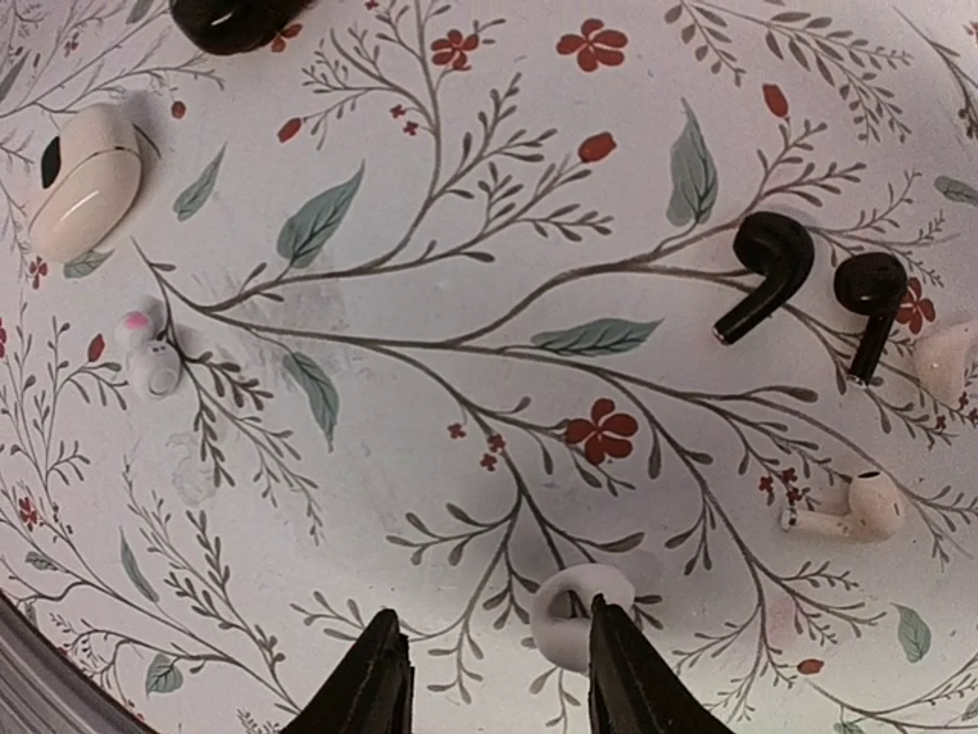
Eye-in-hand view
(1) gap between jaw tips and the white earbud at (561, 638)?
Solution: roughly 2.8 cm
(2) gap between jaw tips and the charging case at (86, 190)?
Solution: roughly 16.5 cm
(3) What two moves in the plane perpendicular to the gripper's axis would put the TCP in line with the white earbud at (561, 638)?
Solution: 1.6 cm to the right; 2.1 cm down
